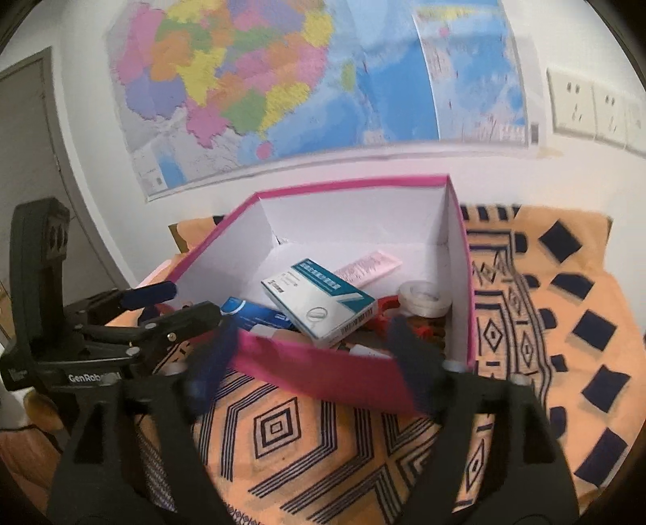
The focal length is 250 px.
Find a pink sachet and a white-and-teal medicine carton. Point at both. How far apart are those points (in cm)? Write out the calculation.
Pink sachet: pixel (367, 266), depth ≈ 30.0 cm
White-and-teal medicine carton: pixel (323, 303), depth ≈ 22.1 cm
Gap in the image plane ≈ 6.5 cm
Depth gap = 30.0 - 22.1 = 7.9 cm
Distance = sqrt(gap in the image plane^2 + depth gap^2) = sqrt(6.5^2 + 7.9^2) = 10.2 cm
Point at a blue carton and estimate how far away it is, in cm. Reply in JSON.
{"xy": [258, 315], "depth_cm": 27.3}
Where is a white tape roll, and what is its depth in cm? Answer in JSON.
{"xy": [424, 297], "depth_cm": 24.4}
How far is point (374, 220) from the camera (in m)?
0.337
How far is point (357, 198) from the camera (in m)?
0.326
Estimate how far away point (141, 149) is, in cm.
52.7
